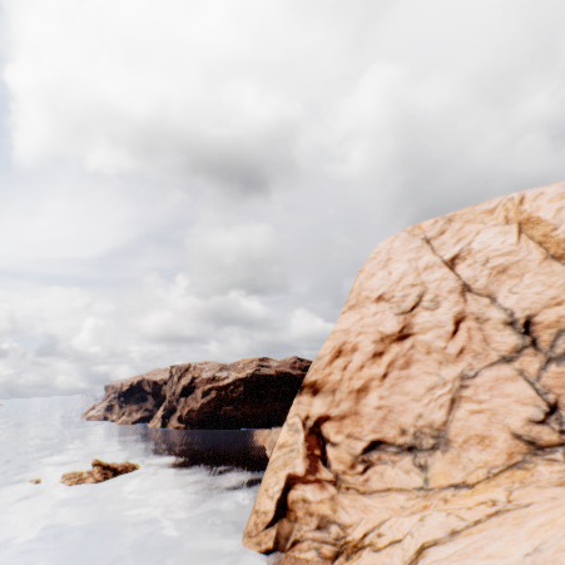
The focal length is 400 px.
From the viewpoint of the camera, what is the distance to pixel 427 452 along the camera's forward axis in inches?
1262

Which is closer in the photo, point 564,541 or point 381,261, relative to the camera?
point 564,541

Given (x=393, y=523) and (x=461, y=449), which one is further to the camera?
(x=461, y=449)

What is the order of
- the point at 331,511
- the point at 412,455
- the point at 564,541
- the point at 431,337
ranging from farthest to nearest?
the point at 431,337
the point at 412,455
the point at 331,511
the point at 564,541

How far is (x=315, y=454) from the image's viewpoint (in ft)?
114

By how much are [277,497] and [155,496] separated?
17.5 meters

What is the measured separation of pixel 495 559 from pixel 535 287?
955 inches

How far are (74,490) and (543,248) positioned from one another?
170 feet

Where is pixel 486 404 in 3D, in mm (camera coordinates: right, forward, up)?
(14772, 31105, -9126)

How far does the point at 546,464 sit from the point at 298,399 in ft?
65.5

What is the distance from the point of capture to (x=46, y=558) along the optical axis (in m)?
25.7

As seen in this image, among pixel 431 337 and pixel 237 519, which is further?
pixel 431 337

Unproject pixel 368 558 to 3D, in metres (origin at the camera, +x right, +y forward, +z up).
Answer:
(4.84, 23.07, -15.98)

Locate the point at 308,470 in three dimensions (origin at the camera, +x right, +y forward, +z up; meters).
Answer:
(1.92, 31.65, -15.10)

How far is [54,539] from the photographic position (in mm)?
28889

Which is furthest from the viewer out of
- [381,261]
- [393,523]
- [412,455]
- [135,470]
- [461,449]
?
[135,470]

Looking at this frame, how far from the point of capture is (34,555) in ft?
85.6

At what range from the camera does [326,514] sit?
27.8 metres

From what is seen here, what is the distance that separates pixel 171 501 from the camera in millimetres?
37764

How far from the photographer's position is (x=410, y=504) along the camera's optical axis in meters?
29.9

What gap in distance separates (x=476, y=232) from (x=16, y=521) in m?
50.5

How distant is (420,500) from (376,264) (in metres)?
24.0

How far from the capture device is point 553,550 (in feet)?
43.3
